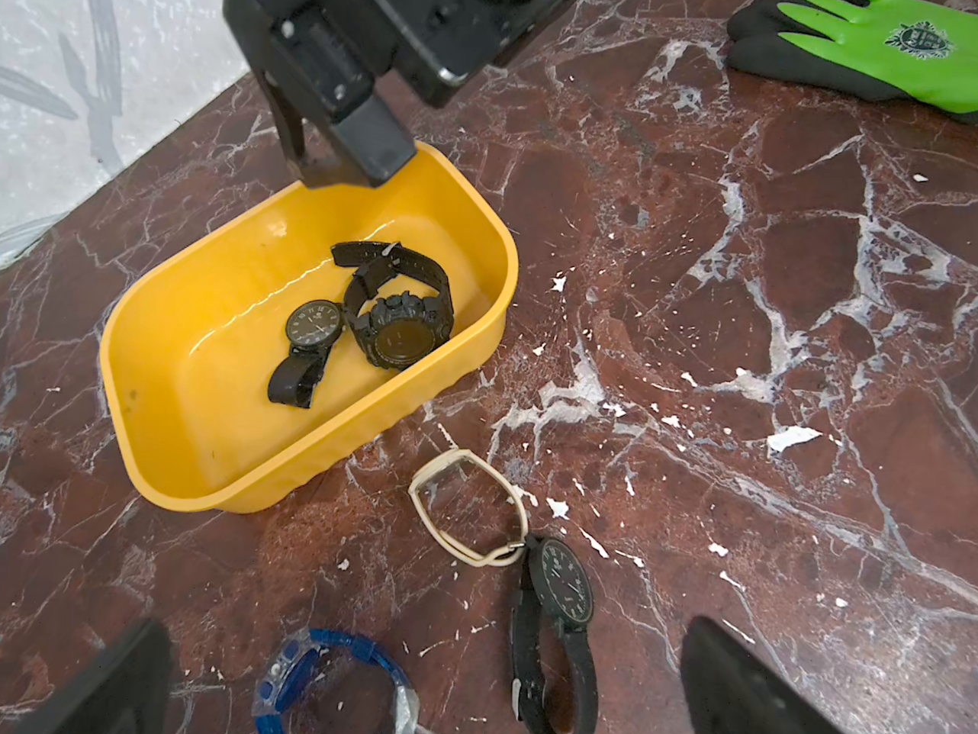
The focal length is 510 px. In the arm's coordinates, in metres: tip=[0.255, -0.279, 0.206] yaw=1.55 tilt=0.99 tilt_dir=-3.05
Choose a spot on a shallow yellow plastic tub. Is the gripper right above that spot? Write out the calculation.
Shallow yellow plastic tub: at (176, 408)
Where the gripper would land: (496, 659)
Offset right in the picture ≈ -0.207 m
Offset up in the picture ≈ 0.142 m
Picture right, in the arm's axes = (cos(yaw), sin(yaw)) = (cos(1.55), sin(1.55)) = (0.021, 1.000)
Picture up, in the arm's axes = (-sin(yaw), cos(yaw)) = (-1.000, 0.021)
Move = offset right · picture right + offset up · picture up = -0.207 · (0.021, 1.000) + 0.142 · (-1.000, 0.021) = (-0.146, -0.204) m
Goal = tip + move = (0.255, -0.279) + (-0.146, -0.204) = (0.109, -0.483) m
Distance to move = √((-0.146)² + (-0.204)²) = 0.251 m
Lined up (within 0.02 m)? 0.251 ≥ 0.02, so no
